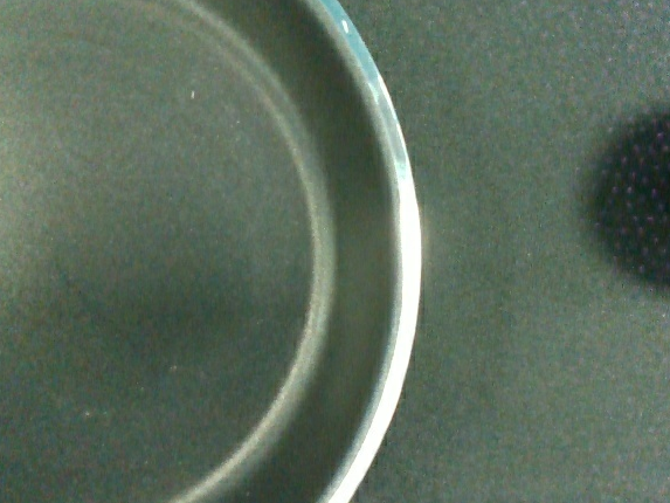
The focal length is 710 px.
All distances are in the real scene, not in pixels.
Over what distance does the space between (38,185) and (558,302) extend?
17.2 centimetres

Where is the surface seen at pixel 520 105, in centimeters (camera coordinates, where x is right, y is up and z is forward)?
(6.0, 4.7, 23.2)

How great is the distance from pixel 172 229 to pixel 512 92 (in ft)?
0.389

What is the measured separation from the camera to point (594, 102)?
0.759ft

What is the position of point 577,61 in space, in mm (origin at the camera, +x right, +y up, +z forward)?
(78, 61, 232)

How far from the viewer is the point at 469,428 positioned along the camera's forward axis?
23.1 cm

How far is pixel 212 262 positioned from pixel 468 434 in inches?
3.94

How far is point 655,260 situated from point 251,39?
5.78 inches

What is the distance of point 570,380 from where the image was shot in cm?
23.1

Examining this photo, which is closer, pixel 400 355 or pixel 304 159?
pixel 400 355

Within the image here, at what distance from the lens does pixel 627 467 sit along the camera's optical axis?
0.231 metres

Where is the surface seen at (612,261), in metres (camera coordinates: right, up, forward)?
(0.089, -0.003, 0.231)

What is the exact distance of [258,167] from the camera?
0.230 metres

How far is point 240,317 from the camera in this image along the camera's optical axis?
0.754ft

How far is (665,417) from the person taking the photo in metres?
0.231

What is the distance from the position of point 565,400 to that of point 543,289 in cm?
3.7

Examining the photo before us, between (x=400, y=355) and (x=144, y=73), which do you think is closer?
(x=400, y=355)

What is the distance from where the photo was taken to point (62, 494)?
229 mm

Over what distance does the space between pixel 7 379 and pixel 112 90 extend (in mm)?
99

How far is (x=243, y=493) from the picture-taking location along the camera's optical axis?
22.0cm
